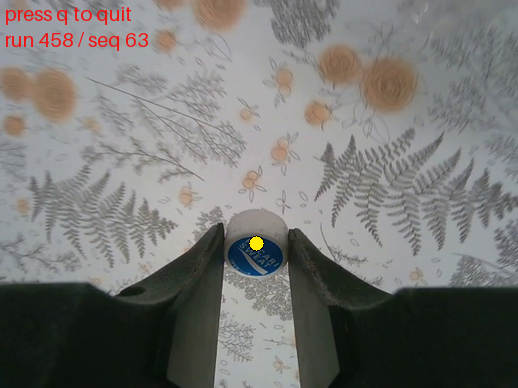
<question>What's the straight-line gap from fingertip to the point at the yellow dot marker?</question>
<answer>1.4 cm</answer>
